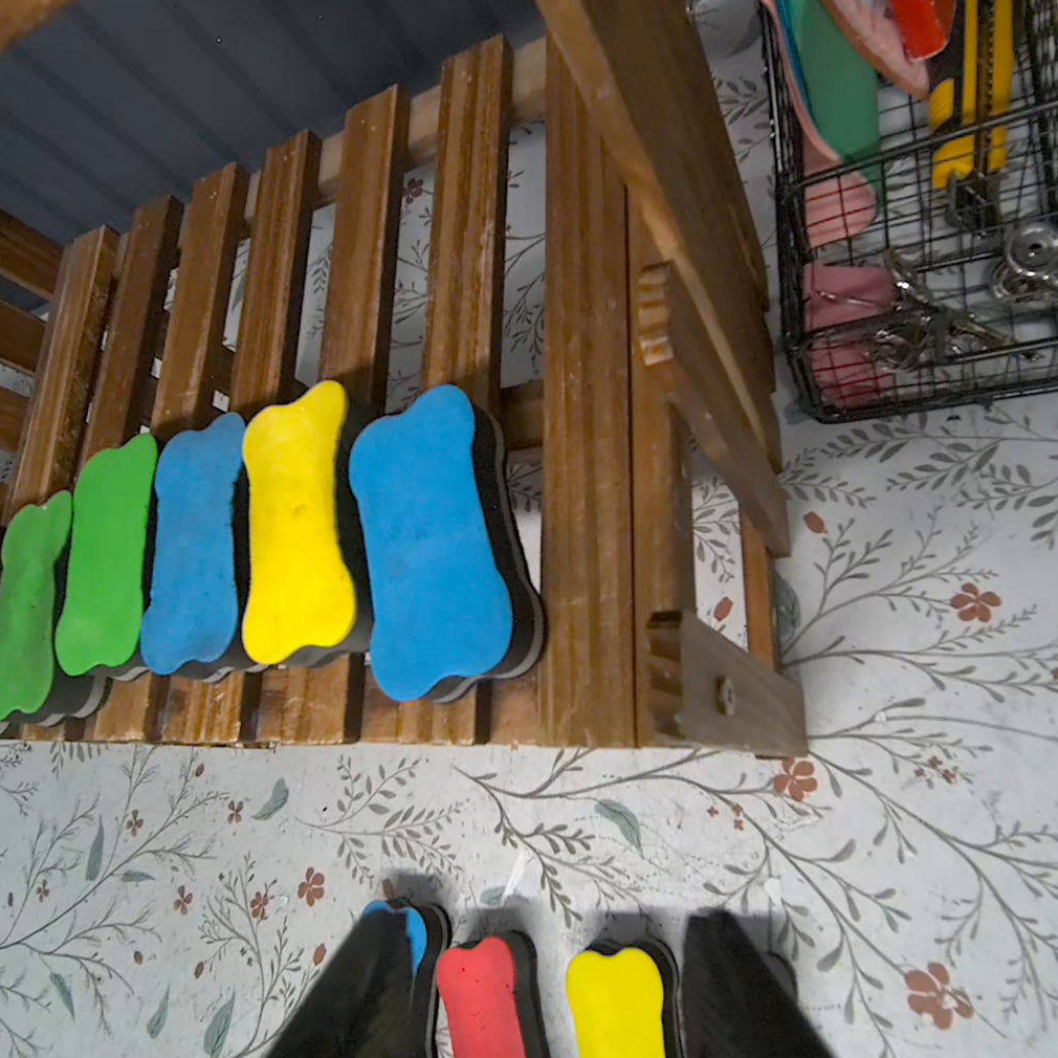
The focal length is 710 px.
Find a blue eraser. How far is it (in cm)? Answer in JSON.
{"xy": [202, 564], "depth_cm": 20.7}
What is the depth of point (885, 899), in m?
0.256
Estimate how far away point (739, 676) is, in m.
0.177
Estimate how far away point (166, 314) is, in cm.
29.9
